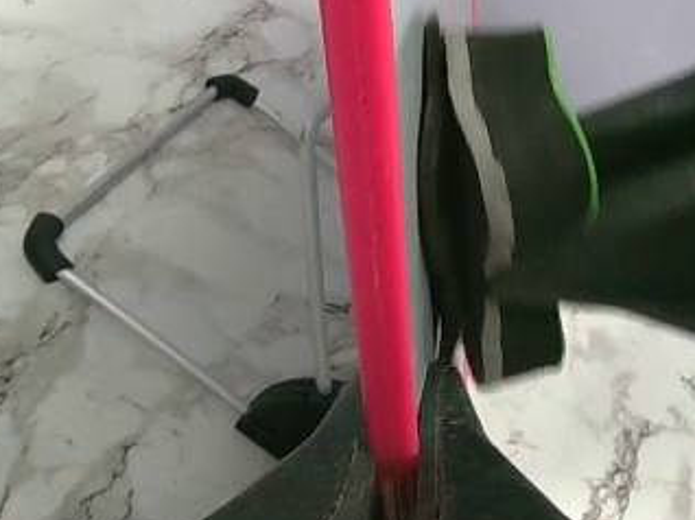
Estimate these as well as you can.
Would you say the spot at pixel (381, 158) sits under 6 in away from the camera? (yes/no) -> yes
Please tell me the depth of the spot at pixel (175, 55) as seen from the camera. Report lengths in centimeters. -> Estimated at 41.3 cm.
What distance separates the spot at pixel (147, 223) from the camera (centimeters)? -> 34.5 cm from the camera.
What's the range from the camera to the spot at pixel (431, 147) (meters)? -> That's 0.124 m.
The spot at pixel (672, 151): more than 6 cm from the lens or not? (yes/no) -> yes
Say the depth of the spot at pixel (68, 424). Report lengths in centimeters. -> 28.1 cm or so.
